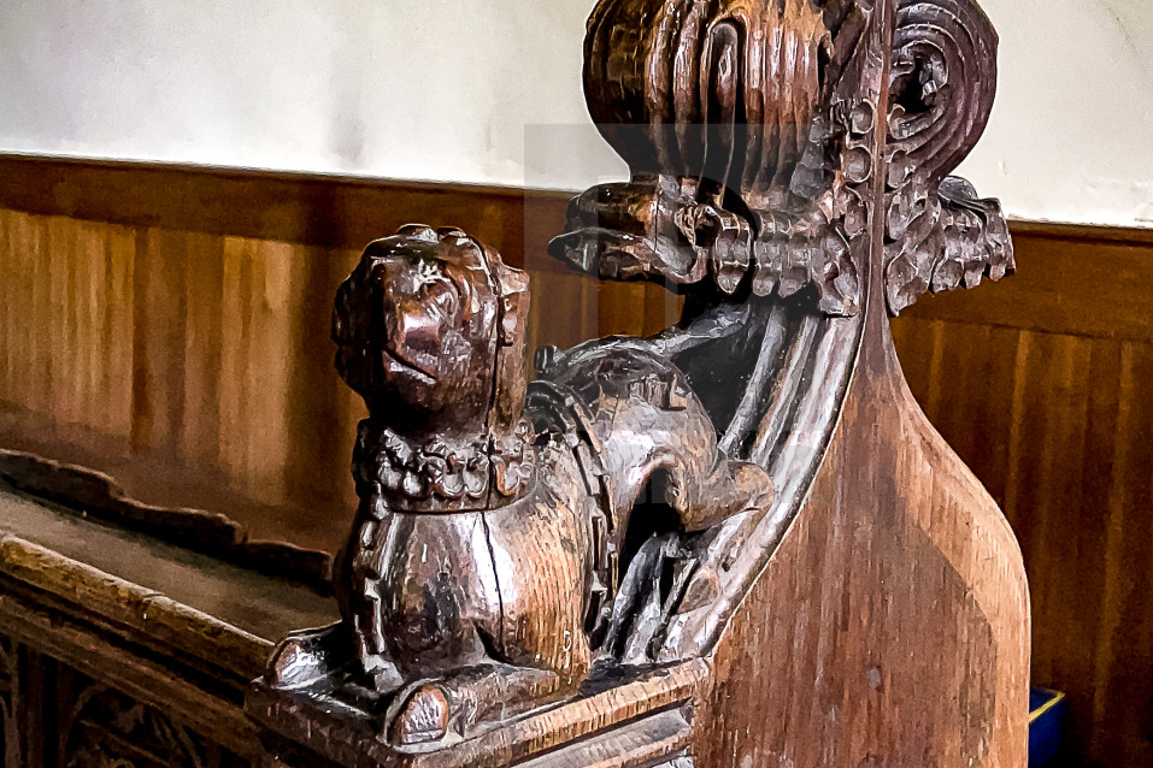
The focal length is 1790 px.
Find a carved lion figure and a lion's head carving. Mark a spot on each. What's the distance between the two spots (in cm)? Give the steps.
Carved lion figure: at (493, 483), depth ≈ 62.8 cm
Lion's head carving: at (434, 334), depth ≈ 59.6 cm
Offset across the image ≈ 5.6 cm
Depth offset = 62.8 − 59.6 = 3.2 cm
Distance = √(offset across the image² + depth offset²) = √(5.6² + 3.2²) = 6.4 cm
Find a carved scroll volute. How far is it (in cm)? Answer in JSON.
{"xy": [937, 142], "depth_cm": 85.6}
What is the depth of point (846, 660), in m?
0.785
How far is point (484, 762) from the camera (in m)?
0.600
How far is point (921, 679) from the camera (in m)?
0.825
